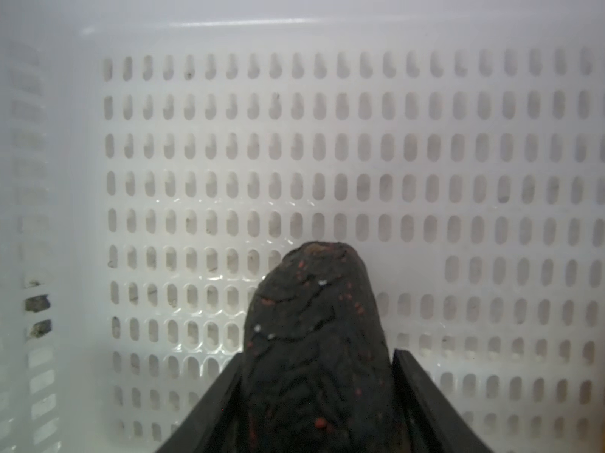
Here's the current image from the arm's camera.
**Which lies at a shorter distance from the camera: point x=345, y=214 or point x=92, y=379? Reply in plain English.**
It's point x=345, y=214.

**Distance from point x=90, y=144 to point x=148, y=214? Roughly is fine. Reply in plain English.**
Looks like 4 cm.

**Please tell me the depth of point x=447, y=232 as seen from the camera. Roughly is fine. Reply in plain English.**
Its depth is about 11 cm.

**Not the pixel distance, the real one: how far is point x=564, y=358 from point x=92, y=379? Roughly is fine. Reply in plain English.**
Looks like 22 cm.

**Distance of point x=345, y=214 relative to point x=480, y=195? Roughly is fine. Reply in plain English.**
Close to 6 cm.

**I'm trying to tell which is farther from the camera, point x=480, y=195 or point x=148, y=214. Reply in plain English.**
Point x=148, y=214 is further away.

